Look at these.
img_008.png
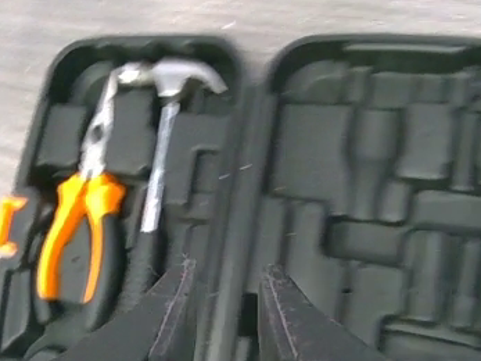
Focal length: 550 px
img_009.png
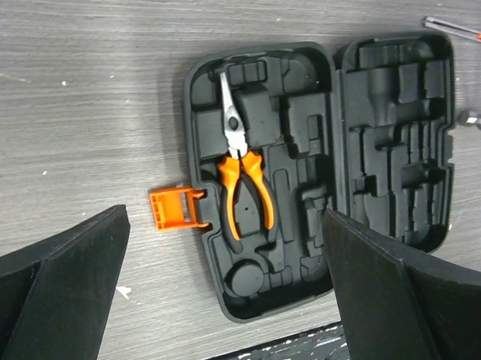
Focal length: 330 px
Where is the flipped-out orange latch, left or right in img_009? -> Left.
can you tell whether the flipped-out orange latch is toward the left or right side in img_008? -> Left.
